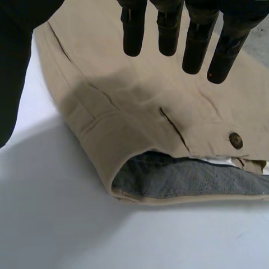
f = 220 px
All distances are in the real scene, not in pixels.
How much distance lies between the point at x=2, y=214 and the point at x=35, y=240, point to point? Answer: 4.8 cm
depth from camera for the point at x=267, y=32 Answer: 58.7 cm
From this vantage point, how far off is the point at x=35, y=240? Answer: 24.3 cm
